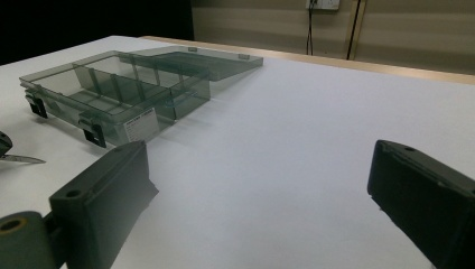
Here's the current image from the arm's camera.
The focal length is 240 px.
- is the white label thinner than 6.3 centimeters across
(Y/N)
- Y
- I need to know which is nearer the camera, the compartmented tray @ (121, 93) or the white label. Answer in a sentence.
- Of the compartmented tray @ (121, 93) and the white label, the one in front from the camera's view is the white label.
